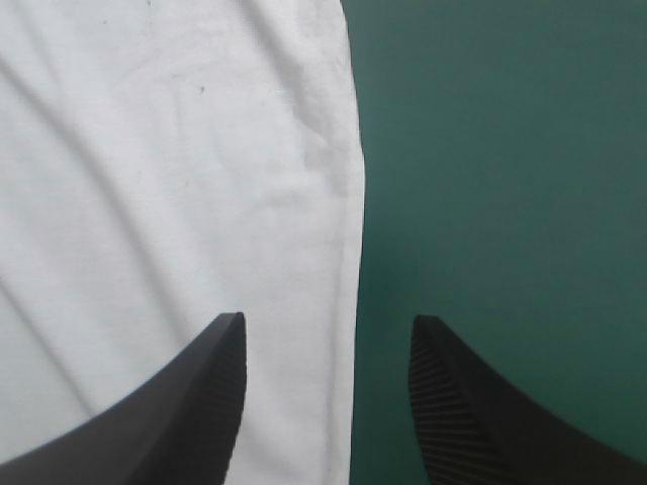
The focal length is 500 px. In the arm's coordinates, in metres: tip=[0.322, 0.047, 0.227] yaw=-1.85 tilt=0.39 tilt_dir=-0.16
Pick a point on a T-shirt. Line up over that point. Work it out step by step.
T-shirt: at (173, 182)
Going straight down, the gripper lands at: (336, 288)
Gap right in the picture ≈ -0.085 m
Gap up in the picture ≈ 0.054 m
Picture right, in the arm's axes = (cos(yaw), sin(yaw)) = (cos(-1.85), sin(-1.85)) = (-0.276, -0.961)
Picture up, in the arm's axes = (-sin(yaw), cos(yaw)) = (0.961, -0.276)
Move = gap right × picture right + gap up × picture up = -0.085 × (-0.276, -0.961) + 0.054 × (0.961, -0.276) = (0.075, 0.067) m
New position = tip + move = (0.322, 0.047) + (0.075, 0.067) = (0.397, 0.114) m
Length of the move = √(0.075² + 0.067²) = 0.101 m
Lined up already (within 0.02 m)? 0.101 ≥ 0.02, so no
